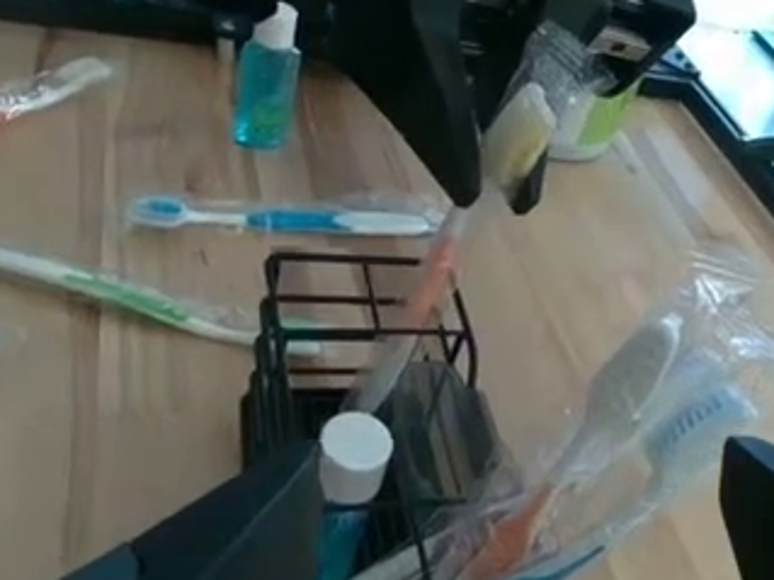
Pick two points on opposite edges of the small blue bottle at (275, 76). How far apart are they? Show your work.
Real span: about 3.5 cm
Edges: (239, 72), (296, 79)
Span in pixels = sqrt((296 - 239)^2 + (79 - 72)^2) = 57 px
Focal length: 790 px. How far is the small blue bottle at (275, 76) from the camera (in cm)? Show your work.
Depth = focal length * real span / span in pixels = 790 * 3.5 / 57 = 48.5 cm
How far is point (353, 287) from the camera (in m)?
0.443
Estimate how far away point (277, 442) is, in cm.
27.1
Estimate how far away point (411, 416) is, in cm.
28.5
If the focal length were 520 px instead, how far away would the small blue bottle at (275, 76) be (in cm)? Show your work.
Depth = focal length * real span / span in pixels = 520 * 3.5 / 57 = 31.9 cm
